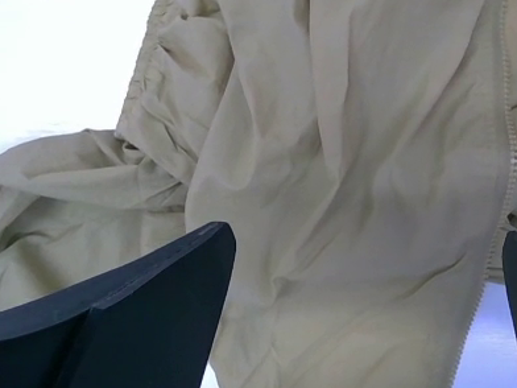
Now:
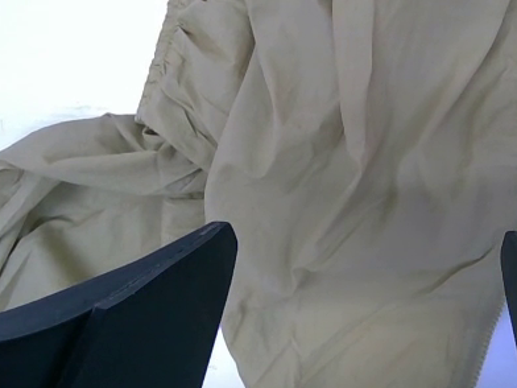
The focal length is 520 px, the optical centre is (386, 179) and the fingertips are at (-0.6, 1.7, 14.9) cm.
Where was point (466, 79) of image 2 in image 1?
[437, 94]
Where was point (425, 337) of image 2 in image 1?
[401, 344]
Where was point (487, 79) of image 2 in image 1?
[457, 94]
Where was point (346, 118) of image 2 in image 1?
[323, 131]
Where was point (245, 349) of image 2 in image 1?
[225, 359]
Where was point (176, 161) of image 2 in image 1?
[156, 175]
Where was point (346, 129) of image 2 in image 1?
[323, 142]
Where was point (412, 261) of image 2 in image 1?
[388, 269]
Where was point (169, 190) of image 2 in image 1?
[149, 204]
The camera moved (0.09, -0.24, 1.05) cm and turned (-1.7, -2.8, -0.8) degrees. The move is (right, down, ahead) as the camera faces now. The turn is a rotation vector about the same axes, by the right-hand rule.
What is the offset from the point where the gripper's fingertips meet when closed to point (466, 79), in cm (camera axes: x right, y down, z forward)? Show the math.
In image 1: (437, 94)
Lens distortion: small
With the camera's turn undone = (437, 94) rotated by (1.7, 2.8, 0.8) degrees = (464, 78)
Parallax in x = 464 - 466 = -2 px, too small to triangulate
Depth by eye ≈ 24.4 cm
Right of the camera = (x - centre x) · depth / focal length = (466 - 386) · 24.4 / 520 = 3.8 cm
Down from the camera = (y - centre y) · depth / focal length = (79 - 179) · 24.4 / 520 = -4.7 cm
From the fingertips = (right, down, depth) - fingertips = (3.8, -4.7, 24.4) - (-0.6, 1.7, 14.9) = (4.4, -6.4, 9.5) cm
Is that point where the fingertips would close? no
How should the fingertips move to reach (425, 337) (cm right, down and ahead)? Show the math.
In image 1: (401, 344)
Lens distortion: small
With the camera's turn undone = (401, 344) rotated by (1.7, 2.8, 0.8) degrees = (424, 328)
Parallax in y = 328 - 337 = -9 px, too small to triangulate
Depth by eye ≈ 30.2 cm
Right of the camera = (x - centre x) · depth / focal length = (425 - 386) · 30.2 / 520 = 2.3 cm
Down from the camera = (y - centre y) · depth / focal length = (337 - 179) · 30.2 / 520 = 9.2 cm
From the fingertips = (right, down, depth) - fingertips = (2.3, 9.2, 30.2) - (-0.6, 1.7, 14.9) = (2.9, 7.5, 15.3) cm
Is that point where the fingertips would close? no
